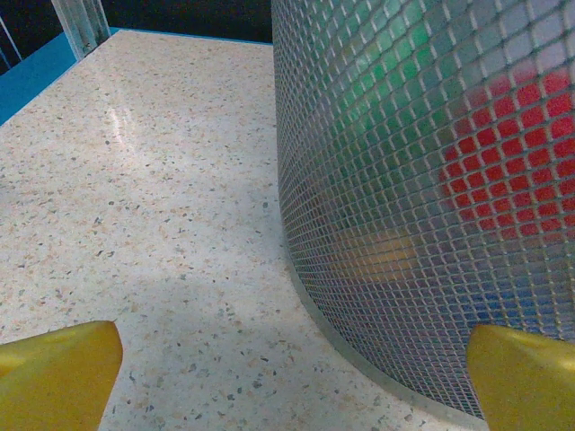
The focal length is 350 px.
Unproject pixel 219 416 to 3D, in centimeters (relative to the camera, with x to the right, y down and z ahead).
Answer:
(-2.9, 8.5, 14.6)

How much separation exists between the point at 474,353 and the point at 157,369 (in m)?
0.131

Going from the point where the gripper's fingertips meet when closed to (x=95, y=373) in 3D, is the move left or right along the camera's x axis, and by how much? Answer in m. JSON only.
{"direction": "left", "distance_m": 0.047}

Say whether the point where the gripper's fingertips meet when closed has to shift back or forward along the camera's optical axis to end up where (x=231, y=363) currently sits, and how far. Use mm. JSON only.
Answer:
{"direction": "forward", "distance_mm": 68}

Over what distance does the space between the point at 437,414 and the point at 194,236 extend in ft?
0.502

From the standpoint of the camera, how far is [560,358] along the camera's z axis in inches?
2.78

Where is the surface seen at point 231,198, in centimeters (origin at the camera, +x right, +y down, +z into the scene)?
(-3.7, -1.1, 23.1)

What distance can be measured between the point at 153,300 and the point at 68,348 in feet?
0.359

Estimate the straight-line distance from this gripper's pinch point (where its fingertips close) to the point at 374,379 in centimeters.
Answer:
8.6

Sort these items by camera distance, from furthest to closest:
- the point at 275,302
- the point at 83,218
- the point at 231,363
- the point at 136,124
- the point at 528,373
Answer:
the point at 136,124 > the point at 83,218 > the point at 275,302 > the point at 231,363 > the point at 528,373

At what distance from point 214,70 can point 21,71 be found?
0.201 m

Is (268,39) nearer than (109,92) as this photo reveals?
No

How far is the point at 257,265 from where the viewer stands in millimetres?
197

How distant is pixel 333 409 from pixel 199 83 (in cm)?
29.4

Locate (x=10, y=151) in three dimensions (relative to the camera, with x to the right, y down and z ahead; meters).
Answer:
(-0.204, -0.047, 0.254)

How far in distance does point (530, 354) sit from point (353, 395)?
0.321ft

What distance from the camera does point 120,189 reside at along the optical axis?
0.233m

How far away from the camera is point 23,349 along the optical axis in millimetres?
73

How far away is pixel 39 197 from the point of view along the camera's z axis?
0.738 feet

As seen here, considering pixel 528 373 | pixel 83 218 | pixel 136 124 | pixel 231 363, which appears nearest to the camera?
pixel 528 373

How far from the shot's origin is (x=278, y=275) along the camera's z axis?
194 mm

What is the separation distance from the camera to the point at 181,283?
0.616 ft

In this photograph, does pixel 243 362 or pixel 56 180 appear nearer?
pixel 243 362

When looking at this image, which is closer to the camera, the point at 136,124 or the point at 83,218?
the point at 83,218

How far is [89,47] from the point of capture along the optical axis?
1.351ft

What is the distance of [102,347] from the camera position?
0.282 ft

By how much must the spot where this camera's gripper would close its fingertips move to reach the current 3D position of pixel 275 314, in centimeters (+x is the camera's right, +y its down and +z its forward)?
(-0.7, 1.6, 8.5)
